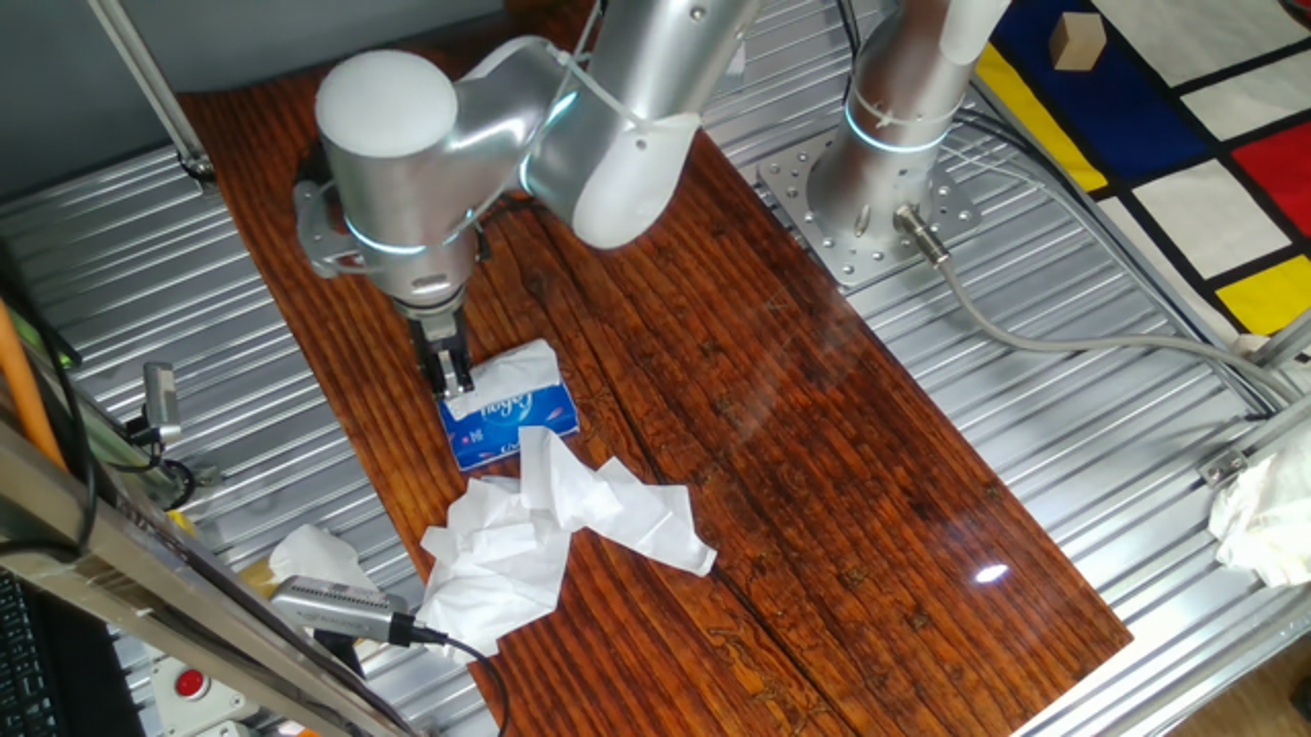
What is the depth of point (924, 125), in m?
1.043
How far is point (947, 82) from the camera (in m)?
0.989
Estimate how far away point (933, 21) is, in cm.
91.7
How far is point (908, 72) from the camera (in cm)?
98.3
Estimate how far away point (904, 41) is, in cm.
96.2
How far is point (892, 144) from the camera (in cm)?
107.2
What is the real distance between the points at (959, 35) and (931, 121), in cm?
13.2
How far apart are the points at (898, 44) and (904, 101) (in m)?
0.066
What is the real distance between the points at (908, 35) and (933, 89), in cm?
6.8
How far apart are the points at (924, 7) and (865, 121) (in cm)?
17.6
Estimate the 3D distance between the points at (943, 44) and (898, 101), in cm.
9.1
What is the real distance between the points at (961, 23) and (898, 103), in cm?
13.2
